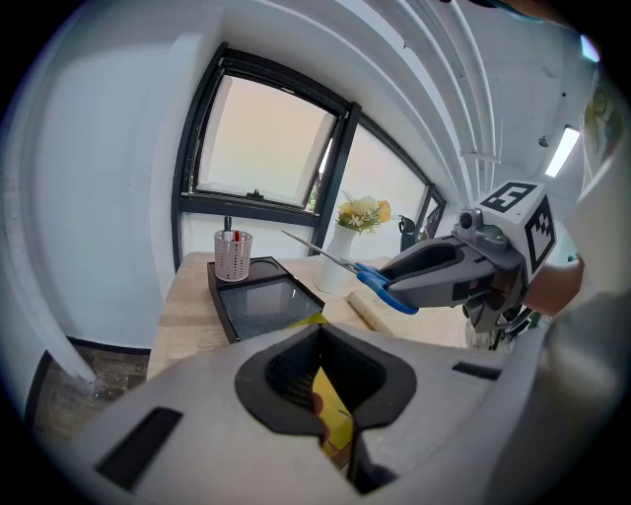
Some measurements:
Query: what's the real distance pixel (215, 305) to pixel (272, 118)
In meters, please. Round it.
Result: It comes to 1.07 meters.
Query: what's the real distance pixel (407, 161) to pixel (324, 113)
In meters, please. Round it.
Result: It comes to 1.04 meters.
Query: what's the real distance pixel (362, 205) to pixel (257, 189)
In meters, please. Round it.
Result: It comes to 0.82 meters.
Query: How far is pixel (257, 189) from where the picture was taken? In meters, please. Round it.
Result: About 0.94 meters from the camera.
